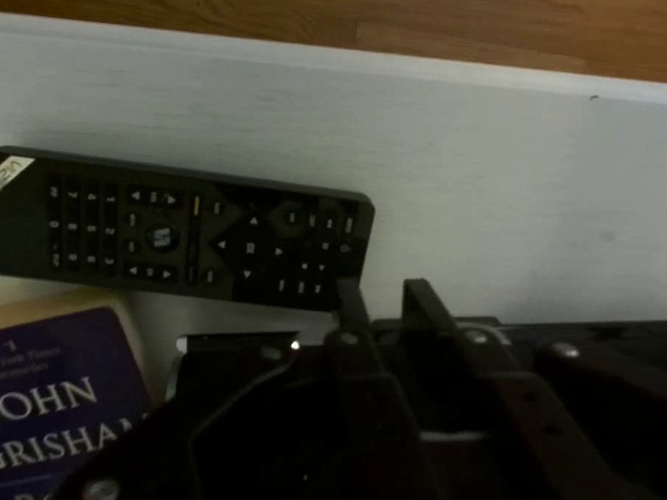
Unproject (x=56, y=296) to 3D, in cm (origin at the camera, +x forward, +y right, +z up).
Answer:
(25.1, -13.4, -2.3)

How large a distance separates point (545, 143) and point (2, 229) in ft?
0.792

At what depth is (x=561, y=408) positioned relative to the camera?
98mm

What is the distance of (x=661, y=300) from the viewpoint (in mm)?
298

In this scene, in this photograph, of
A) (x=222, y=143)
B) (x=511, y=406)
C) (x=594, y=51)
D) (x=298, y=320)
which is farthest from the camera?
(x=594, y=51)

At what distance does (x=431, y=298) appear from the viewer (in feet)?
0.506

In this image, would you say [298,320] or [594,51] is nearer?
[298,320]

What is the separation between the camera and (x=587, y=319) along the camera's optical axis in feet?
0.975

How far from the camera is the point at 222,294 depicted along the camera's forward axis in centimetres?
23.7

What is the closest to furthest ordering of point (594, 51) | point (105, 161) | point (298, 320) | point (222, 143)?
point (105, 161), point (222, 143), point (298, 320), point (594, 51)

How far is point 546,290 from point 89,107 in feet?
0.780

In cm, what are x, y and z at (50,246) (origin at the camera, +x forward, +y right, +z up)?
(22.0, -12.0, 0.1)

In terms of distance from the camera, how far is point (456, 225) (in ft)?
0.875

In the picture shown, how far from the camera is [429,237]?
26.8cm

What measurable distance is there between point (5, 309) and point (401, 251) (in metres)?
0.194

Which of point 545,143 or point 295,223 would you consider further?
point 545,143

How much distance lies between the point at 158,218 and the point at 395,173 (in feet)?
0.357

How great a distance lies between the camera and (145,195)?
215mm

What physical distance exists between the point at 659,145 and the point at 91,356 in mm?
279

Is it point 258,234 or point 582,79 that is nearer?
point 258,234

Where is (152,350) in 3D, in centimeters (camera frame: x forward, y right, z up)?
(27.3, -9.4, -5.2)

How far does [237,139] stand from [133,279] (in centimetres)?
7.7

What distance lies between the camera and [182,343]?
0.796 feet
